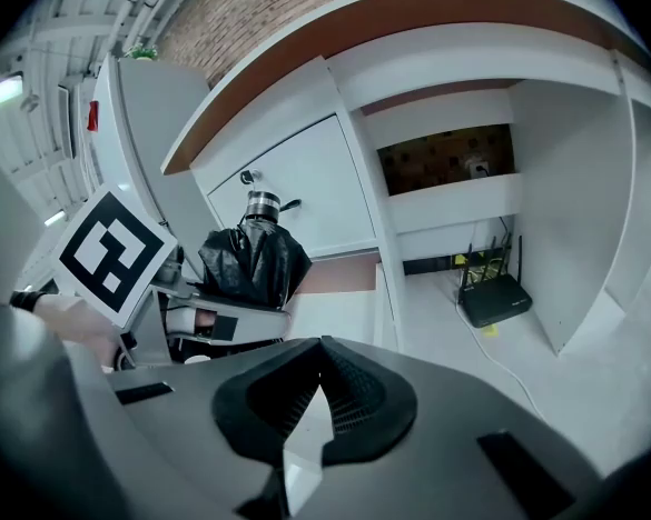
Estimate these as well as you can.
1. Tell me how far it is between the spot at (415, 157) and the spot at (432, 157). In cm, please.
6.8cm
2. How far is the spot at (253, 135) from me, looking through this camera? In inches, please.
7.9in
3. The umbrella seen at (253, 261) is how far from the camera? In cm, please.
15.1cm
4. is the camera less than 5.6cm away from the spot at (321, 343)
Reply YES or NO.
NO
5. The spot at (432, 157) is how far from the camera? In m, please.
0.539m
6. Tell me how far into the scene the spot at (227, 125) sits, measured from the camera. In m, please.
0.197m
